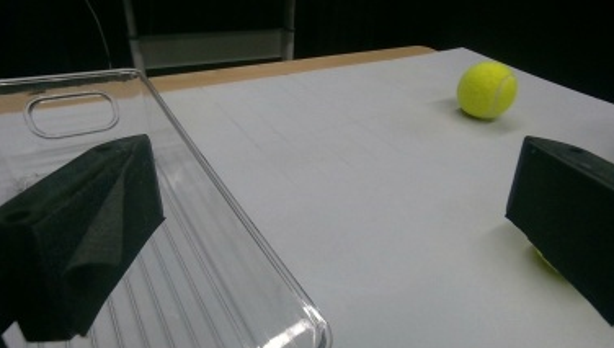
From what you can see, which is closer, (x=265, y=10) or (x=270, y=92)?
(x=270, y=92)

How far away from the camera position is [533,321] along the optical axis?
0.205m

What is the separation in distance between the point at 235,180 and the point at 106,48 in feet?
4.692

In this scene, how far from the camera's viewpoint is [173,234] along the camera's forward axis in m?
0.239

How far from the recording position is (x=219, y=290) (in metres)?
0.207

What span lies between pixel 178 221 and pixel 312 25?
1656 millimetres

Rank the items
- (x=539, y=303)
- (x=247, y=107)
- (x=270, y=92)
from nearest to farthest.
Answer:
(x=539, y=303)
(x=247, y=107)
(x=270, y=92)

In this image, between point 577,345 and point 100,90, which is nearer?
point 577,345

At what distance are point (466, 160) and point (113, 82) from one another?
0.319 m

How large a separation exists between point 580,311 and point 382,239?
0.127 metres

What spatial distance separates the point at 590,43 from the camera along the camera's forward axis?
2.101 feet

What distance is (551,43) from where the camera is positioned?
2.325 feet

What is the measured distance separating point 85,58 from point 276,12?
2.796ft

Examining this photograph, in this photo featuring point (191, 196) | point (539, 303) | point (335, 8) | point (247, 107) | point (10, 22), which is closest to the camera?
point (539, 303)

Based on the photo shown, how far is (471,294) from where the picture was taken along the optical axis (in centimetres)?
21.7

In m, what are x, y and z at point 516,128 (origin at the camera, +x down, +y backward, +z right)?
(-0.056, -0.420, 0.255)

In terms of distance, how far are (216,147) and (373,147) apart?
152 millimetres

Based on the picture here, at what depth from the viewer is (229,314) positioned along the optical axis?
0.195 metres

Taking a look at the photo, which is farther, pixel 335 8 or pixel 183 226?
pixel 335 8

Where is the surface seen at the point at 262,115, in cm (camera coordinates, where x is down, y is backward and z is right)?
(-6.5, -39.1, -4.9)

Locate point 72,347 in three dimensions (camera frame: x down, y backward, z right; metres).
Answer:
(0.084, -0.174, -0.113)

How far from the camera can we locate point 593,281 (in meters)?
0.067

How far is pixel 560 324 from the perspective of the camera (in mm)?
204
